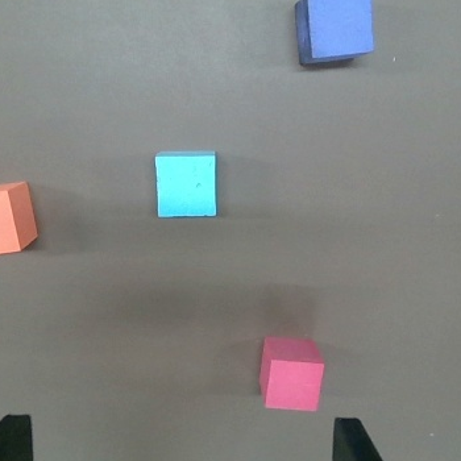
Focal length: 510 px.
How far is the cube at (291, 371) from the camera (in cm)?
56.7
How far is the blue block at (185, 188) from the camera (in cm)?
49.4
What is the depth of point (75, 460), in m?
0.637
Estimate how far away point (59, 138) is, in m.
0.540
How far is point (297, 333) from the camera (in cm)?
60.5
